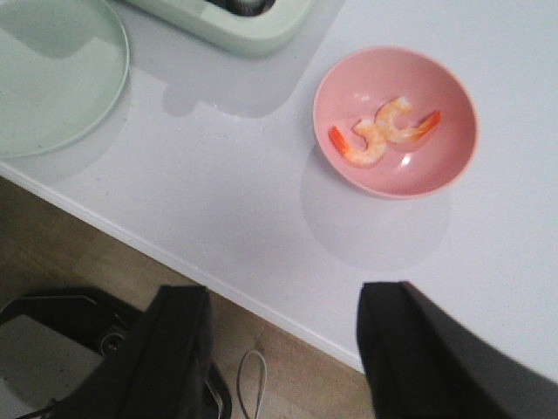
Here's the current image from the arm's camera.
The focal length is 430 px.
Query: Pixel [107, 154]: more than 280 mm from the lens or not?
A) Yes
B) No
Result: A
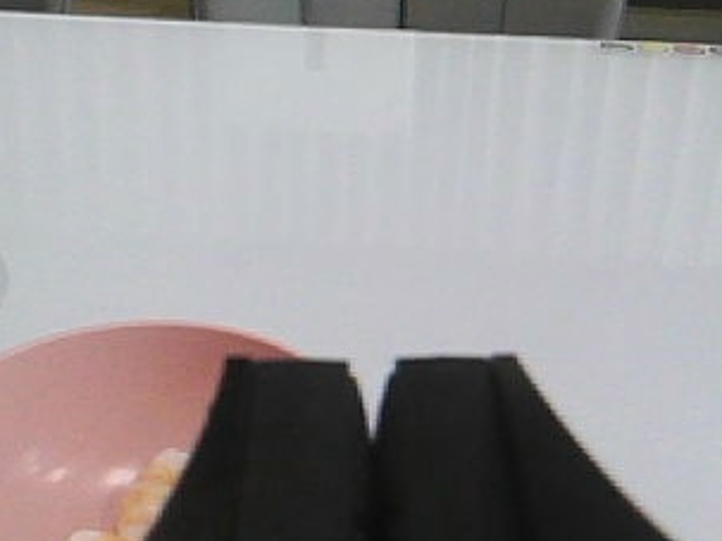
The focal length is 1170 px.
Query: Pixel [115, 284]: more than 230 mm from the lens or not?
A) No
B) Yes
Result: B
